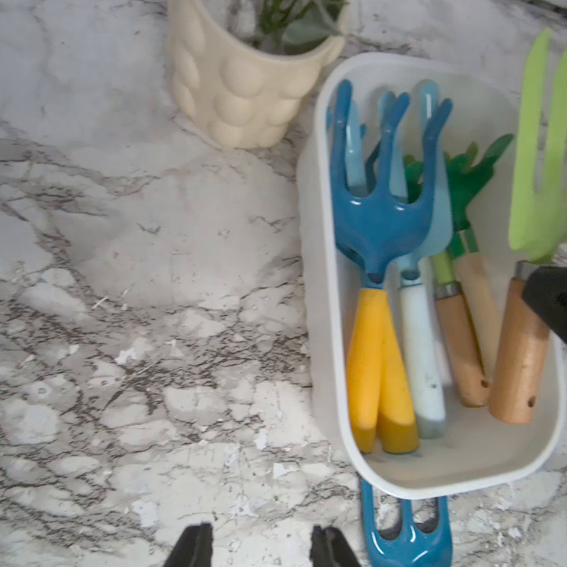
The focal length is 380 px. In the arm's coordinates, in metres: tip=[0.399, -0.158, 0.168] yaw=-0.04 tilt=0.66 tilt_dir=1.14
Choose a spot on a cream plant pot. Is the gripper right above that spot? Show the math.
Cream plant pot: pixel (241, 90)
Where the gripper would land: (191, 449)
Error right in the image ~ 0.016 m
Error up in the image ~ 0.185 m
Image right, in the arm's axes = (cos(yaw), sin(yaw)) = (cos(-0.04), sin(-0.04)) = (0.999, -0.040)
Image up, in the arm's axes = (-sin(yaw), cos(yaw)) = (0.040, 0.999)
Move = error right * image right + error up * image up = 0.016 * (0.999, -0.040) + 0.185 * (0.040, 0.999) = (0.023, 0.184) m
Target = tip + move = (0.399, -0.158) + (0.023, 0.184) = (0.422, 0.026) m
Distance to move = sqrt(0.023**2 + 0.184**2) = 0.185 m
Lined up (within 0.02 m)? 0.185 >= 0.02, so no
